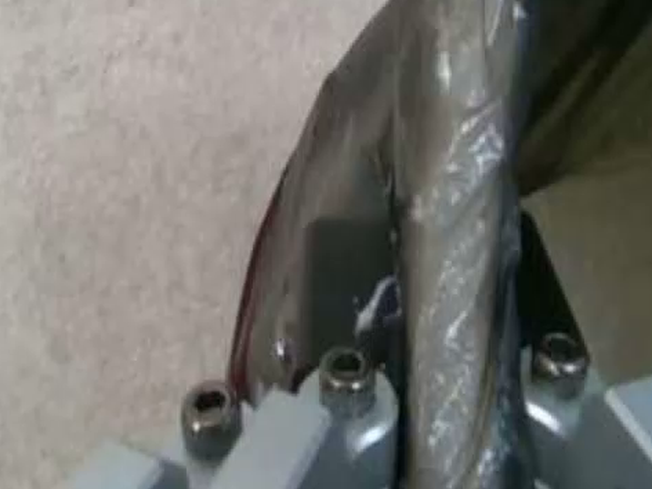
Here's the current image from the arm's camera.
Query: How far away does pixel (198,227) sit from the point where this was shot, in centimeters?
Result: 36.4
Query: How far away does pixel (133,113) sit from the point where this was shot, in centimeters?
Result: 37.1
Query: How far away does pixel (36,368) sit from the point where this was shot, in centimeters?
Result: 32.6
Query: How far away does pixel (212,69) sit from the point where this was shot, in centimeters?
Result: 39.1
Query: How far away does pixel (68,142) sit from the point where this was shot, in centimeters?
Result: 35.7
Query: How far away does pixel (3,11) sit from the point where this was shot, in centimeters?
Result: 36.9
